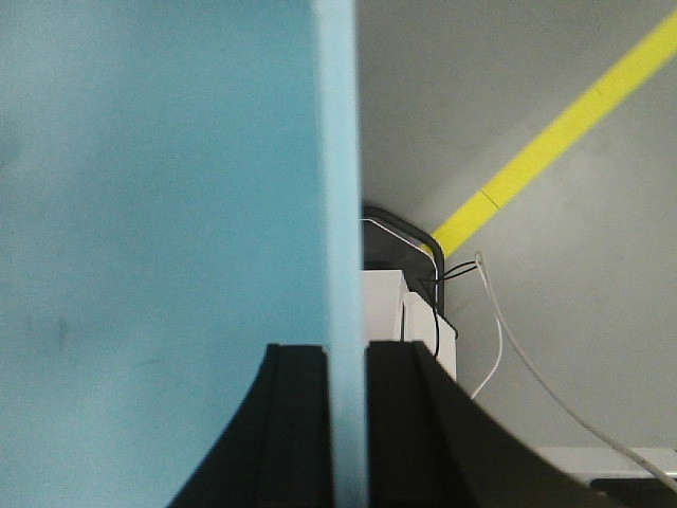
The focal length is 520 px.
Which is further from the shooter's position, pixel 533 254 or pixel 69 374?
pixel 533 254

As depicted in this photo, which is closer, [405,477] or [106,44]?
[405,477]

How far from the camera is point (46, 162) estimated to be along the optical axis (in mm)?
193

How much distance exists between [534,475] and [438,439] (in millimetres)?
16

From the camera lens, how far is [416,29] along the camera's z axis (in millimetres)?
1032

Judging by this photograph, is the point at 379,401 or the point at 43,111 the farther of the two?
the point at 43,111

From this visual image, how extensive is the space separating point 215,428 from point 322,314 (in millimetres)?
59

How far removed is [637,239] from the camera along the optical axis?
101.7 cm

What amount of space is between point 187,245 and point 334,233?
91mm

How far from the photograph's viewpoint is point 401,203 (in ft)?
3.328

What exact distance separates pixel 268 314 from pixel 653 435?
1.240 m

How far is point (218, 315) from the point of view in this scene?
182 millimetres

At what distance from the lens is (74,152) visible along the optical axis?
18.6 cm

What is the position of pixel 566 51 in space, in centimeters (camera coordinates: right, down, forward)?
(42.8, -34.7, 97.3)

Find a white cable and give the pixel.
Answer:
[509,340]

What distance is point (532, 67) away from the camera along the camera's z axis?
0.976 m

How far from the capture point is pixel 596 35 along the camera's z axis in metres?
0.968

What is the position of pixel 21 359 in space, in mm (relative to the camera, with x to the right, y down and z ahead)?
(-122, 47, 201)
